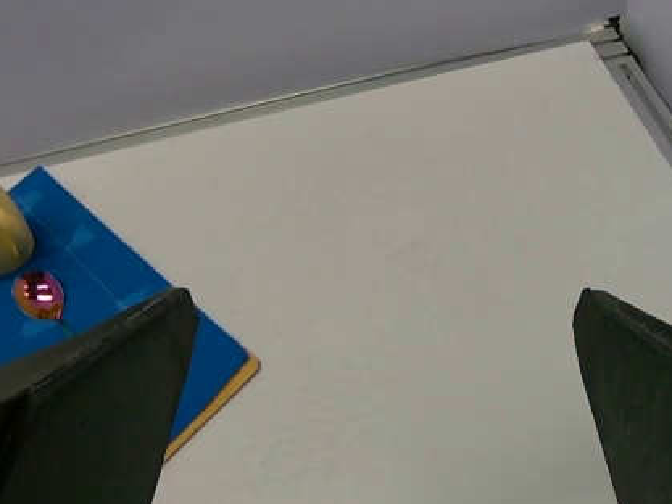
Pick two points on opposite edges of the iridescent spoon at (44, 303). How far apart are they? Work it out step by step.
Physical size ~ 4.0 cm
Opposite edges: (38, 318), (56, 278)
Size in the image = sqrt((56 - 38)**2 + (318 - 278)**2) = 44 px
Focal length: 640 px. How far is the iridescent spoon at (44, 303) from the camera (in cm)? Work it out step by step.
Depth = focal length * physical size / size in the image = 640 * 4.0 / 44 = 58.2 cm
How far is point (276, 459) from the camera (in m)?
0.459
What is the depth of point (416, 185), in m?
0.613
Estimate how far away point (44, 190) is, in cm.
70.8
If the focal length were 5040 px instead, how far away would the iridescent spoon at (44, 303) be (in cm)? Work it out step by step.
Depth = focal length * physical size / size in the image = 5040 * 4.0 / 44 = 458.2 cm
